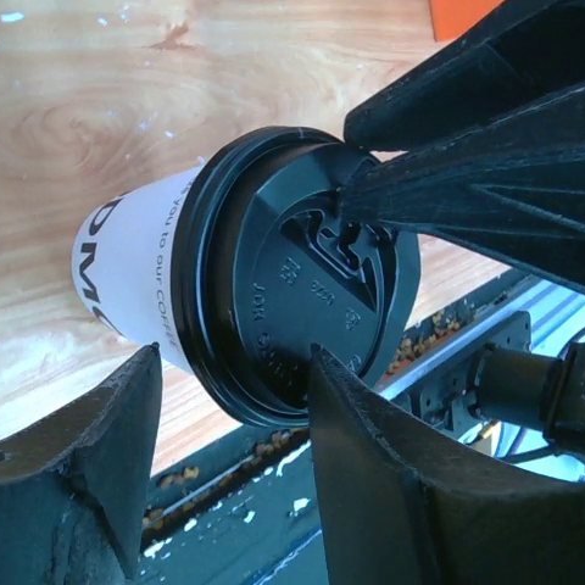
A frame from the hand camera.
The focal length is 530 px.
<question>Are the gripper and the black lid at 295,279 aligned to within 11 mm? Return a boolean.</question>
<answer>False</answer>
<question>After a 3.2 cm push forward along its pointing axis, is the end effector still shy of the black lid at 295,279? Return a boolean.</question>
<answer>False</answer>
